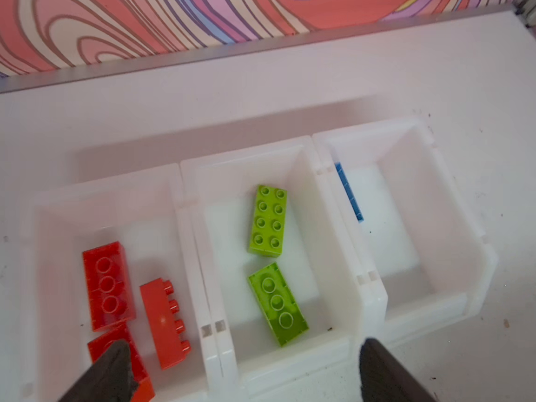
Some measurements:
Which way is the lime green lego at pixel 275,296 from the fingertips, left or right, and how far? A rough figure will do. Tell me briefly.

Maybe 0.03 meters right.

Which way is the red lego at pixel 166,329 from the fingertips, left or right, and how far? A rough figure will do. Tell me briefly.

Maybe 0.06 meters left.

